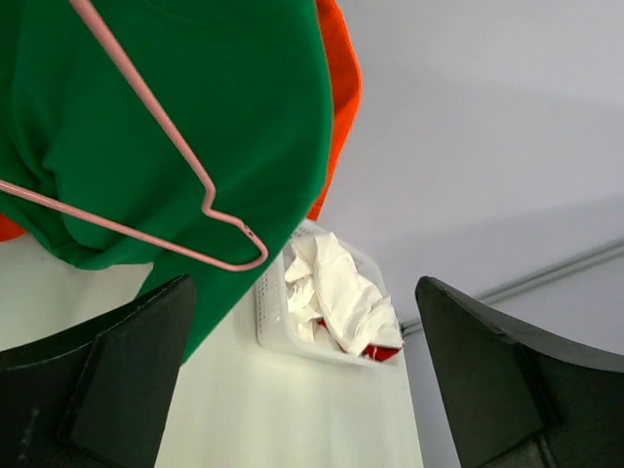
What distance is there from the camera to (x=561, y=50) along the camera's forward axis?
0.54 m

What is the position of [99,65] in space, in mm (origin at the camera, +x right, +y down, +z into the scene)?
(-141, -113, 248)

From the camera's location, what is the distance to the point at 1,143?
37.4 centimetres

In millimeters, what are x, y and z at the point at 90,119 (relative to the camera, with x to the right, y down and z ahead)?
(-162, -86, 273)

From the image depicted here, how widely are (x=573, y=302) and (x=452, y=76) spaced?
0.65 metres

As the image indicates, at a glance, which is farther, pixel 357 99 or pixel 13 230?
pixel 13 230

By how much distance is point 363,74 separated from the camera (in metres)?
0.57

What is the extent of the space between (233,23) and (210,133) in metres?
0.07

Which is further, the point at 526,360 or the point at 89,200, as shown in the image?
the point at 89,200

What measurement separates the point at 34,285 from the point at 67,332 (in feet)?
1.37

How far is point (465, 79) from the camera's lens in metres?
0.57

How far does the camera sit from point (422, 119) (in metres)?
0.63

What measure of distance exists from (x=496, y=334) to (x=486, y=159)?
0.68 m

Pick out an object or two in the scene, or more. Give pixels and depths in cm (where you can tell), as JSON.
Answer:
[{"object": "basket", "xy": [263, 312], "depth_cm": 63.3}, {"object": "pink hanger", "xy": [143, 90]}, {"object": "green t-shirt", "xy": [195, 117], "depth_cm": 23.8}]

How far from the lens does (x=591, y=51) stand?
0.55m

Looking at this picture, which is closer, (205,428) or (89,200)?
(89,200)

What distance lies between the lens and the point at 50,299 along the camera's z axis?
1.397 feet

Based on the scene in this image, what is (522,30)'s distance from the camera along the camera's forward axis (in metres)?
0.52
